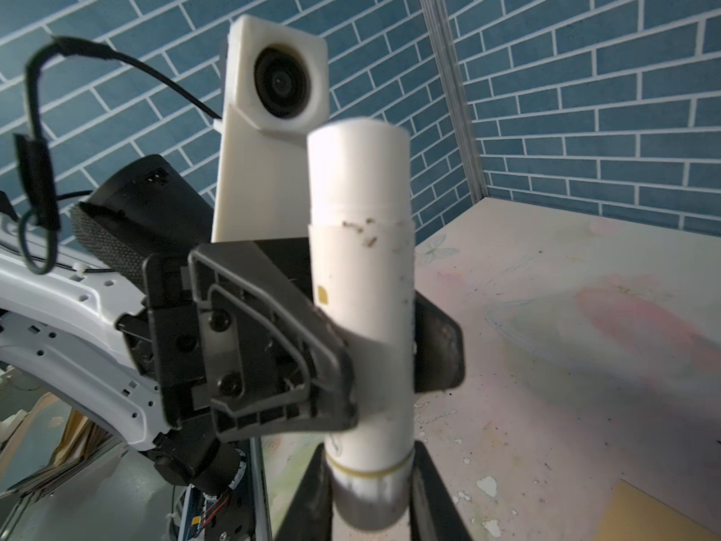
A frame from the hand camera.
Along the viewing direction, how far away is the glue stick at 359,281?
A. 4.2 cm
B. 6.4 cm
B.
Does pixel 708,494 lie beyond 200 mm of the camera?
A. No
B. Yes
B.
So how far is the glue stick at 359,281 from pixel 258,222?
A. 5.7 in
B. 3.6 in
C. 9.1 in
B.
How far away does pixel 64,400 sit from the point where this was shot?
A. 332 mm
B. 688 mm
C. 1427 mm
A.
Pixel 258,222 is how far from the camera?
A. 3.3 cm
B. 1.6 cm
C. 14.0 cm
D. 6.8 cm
C.
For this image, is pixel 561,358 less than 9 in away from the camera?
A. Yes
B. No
B.
